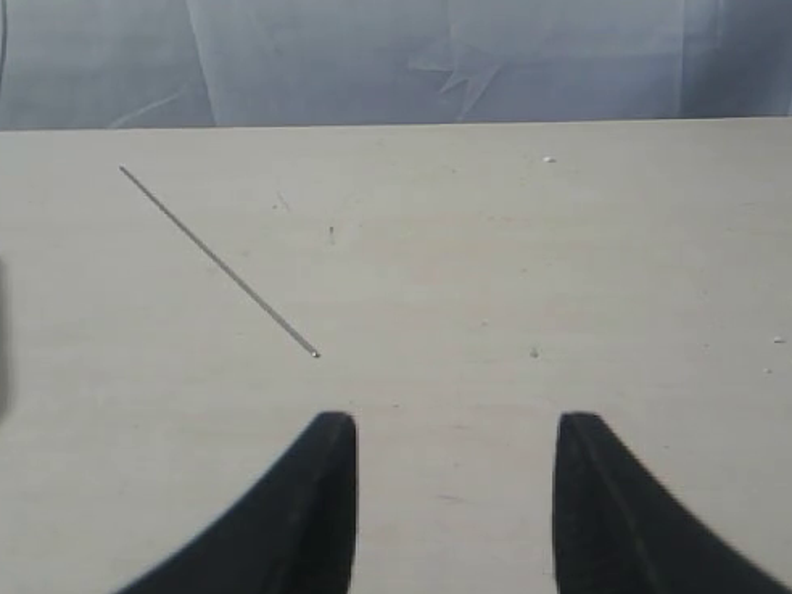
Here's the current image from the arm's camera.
From the hand's current position, the thin metal skewer is to the left.
The axial distance from the jaws to the thin metal skewer is 32.5 centimeters.
